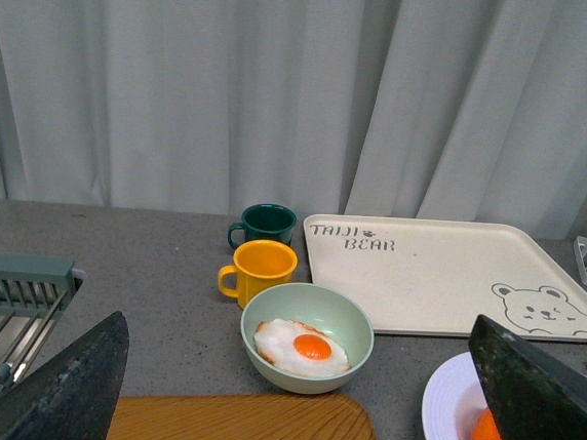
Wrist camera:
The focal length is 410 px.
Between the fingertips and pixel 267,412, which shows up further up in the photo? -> the fingertips
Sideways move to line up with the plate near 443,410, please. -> right by 15.9 cm
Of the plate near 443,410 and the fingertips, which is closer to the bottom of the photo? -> the plate near 443,410
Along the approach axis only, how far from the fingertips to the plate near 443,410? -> 16.9 cm
